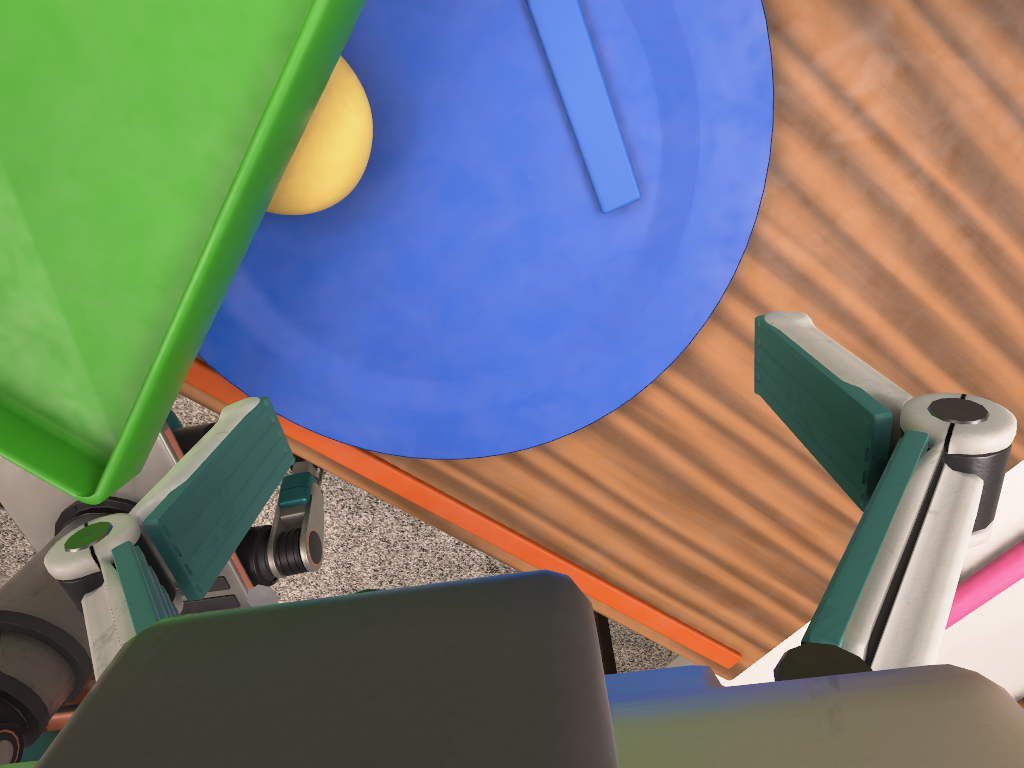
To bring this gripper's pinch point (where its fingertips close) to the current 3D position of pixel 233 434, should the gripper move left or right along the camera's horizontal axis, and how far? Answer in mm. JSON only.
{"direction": "left", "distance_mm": 74}

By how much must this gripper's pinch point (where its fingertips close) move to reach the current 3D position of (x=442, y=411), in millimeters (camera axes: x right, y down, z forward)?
(-67, 24, 381)

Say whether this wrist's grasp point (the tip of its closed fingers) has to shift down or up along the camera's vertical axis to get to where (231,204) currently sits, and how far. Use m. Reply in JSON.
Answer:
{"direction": "up", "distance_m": 0.112}

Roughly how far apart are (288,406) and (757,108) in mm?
477

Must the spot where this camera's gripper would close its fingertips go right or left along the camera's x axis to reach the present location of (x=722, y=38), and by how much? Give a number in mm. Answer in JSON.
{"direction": "right", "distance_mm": 152}

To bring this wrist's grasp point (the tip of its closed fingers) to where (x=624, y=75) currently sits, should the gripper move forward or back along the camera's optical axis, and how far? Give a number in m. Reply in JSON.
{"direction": "forward", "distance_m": 0.259}

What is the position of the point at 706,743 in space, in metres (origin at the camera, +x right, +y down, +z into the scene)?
(0.015, 0.028, 0.045)

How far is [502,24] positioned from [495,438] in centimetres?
35.0

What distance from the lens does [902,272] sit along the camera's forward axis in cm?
50.3

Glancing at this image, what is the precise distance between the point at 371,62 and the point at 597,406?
0.34 m

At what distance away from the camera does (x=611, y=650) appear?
123.2cm

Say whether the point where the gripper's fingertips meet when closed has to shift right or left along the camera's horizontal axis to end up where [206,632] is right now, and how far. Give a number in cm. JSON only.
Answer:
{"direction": "left", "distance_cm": 1.9}

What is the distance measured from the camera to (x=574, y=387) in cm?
53.9

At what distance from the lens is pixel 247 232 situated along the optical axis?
38.6 centimetres

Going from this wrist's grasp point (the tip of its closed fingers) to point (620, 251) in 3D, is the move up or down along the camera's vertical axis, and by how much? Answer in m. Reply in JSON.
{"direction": "up", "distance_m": 0.117}

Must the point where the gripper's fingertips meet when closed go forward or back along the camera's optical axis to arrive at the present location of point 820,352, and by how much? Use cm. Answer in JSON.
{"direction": "back", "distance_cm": 4.0}

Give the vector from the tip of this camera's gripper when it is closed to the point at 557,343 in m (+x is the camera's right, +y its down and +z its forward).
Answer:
(0.043, -0.040, 0.357)

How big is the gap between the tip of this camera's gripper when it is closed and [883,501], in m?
0.10

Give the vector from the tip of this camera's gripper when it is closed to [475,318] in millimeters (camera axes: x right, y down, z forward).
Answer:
(-33, -62, 348)

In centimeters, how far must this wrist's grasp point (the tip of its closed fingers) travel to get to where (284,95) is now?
25.7
